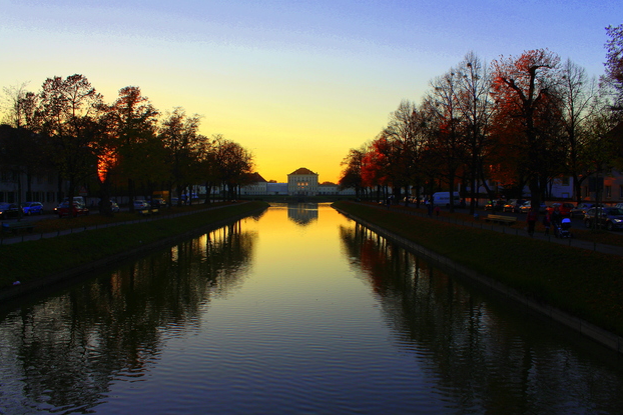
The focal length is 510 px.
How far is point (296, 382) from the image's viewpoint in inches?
371

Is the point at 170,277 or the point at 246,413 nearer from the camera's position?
the point at 246,413

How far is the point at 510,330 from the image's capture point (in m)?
13.5

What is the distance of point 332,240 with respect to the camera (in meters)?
38.8

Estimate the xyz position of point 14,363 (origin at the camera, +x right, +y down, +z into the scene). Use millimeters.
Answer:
(-6127, 3225, 10484)

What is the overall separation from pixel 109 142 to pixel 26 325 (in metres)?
28.0

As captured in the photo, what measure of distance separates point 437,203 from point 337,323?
62.0 metres

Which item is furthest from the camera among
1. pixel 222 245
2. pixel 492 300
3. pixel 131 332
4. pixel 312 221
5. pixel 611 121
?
pixel 312 221

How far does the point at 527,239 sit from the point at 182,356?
17216 millimetres

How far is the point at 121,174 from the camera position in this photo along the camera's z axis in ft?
148

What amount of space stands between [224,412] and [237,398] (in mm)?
570

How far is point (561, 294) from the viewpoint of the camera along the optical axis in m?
14.9

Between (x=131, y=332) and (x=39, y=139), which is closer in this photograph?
(x=131, y=332)

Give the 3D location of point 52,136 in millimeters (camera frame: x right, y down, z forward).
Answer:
(-18188, -4992, 35719)

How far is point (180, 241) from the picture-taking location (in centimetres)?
3748

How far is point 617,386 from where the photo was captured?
9492 mm

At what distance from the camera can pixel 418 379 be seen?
9727mm

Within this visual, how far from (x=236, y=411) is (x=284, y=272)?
15.0m

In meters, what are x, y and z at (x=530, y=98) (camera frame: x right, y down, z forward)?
(16.58, -8.27, 38.60)

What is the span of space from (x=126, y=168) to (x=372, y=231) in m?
23.2

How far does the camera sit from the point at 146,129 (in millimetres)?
47540

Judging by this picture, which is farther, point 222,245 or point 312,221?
point 312,221

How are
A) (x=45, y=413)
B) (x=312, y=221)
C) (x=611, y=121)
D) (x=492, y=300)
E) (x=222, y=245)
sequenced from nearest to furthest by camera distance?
(x=45, y=413) < (x=492, y=300) < (x=611, y=121) < (x=222, y=245) < (x=312, y=221)
